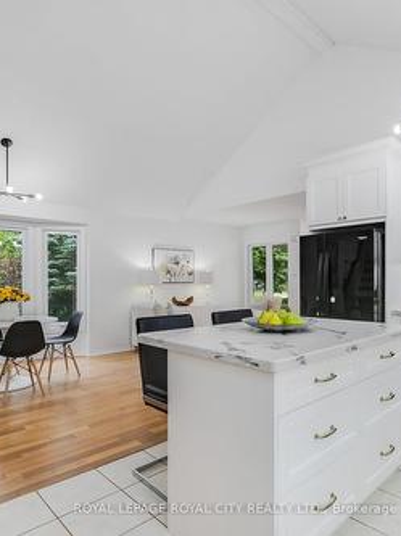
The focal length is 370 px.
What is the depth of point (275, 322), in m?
2.00
